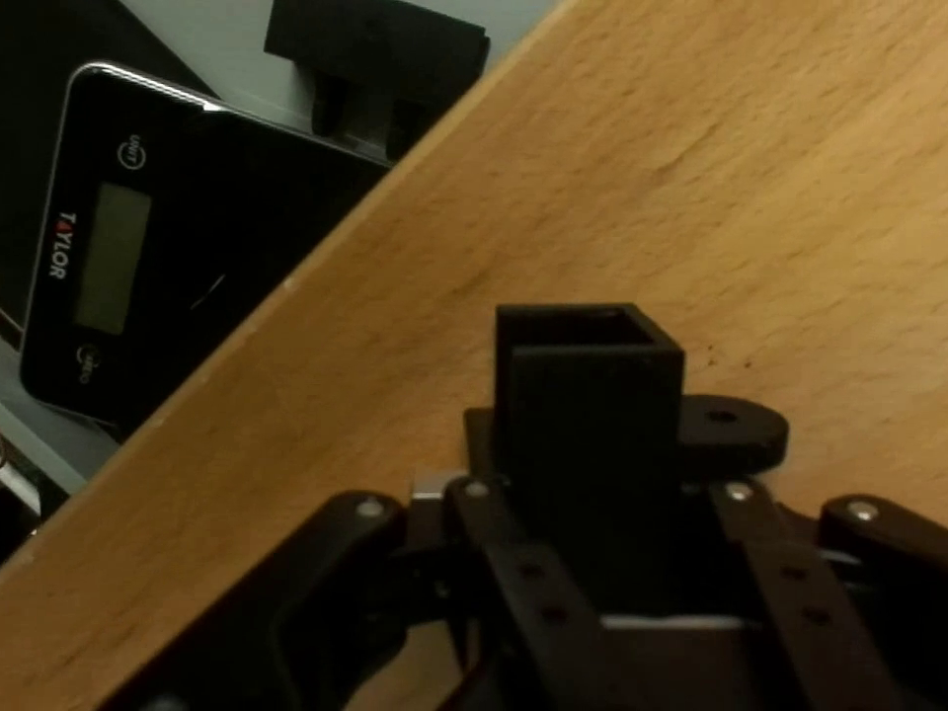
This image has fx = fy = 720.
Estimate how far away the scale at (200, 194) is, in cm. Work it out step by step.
Real span ≈ 14.5 cm
Edges: (124, 427), (234, 110)
Span in pixels = √((234 − 124)² + (427 − 110)²) = 336 px
Depth = focal length × real span ÷ span in pixels = 720 × 14.5 ÷ 336 = 31.1 cm
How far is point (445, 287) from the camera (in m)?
0.17
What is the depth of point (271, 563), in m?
0.11
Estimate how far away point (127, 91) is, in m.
0.28
